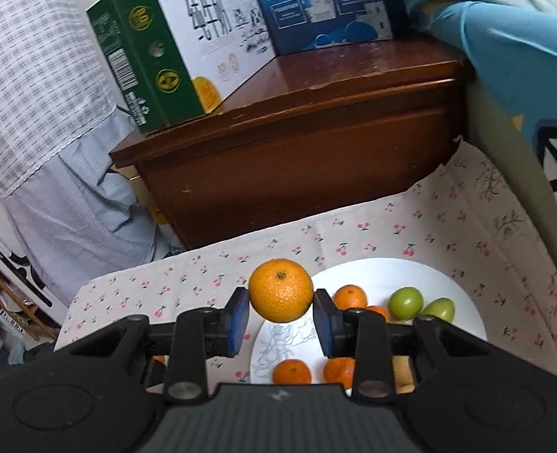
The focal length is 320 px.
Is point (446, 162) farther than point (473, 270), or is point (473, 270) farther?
point (446, 162)

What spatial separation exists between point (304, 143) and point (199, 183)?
6.35 inches

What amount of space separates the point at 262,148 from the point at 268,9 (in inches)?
12.82

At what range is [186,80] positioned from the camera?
1.106 feet

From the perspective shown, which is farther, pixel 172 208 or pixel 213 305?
pixel 172 208

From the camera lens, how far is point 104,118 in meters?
0.638

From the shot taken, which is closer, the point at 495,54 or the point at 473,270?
the point at 495,54

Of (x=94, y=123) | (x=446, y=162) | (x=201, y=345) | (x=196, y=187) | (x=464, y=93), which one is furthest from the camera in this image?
(x=94, y=123)

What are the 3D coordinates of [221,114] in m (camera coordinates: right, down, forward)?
(-0.067, -0.130, 0.356)

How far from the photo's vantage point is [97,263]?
2.173 feet

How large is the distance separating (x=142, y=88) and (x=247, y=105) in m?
0.140

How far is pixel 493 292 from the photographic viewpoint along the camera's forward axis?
0.245 metres

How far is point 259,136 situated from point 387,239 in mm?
197

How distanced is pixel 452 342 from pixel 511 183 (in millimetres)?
248

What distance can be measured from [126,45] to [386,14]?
1.251 feet

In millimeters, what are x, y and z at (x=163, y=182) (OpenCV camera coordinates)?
(-171, -65, 456)

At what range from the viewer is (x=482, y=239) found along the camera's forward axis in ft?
0.884

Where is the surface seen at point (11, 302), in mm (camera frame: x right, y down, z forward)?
(-885, 256, 778)

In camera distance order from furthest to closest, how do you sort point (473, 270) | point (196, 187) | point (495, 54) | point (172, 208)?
point (172, 208) → point (196, 187) → point (473, 270) → point (495, 54)

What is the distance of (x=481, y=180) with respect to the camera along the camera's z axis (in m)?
0.279

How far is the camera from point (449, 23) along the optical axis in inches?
11.36

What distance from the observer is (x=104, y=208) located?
63.0 centimetres

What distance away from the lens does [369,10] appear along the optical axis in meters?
0.413
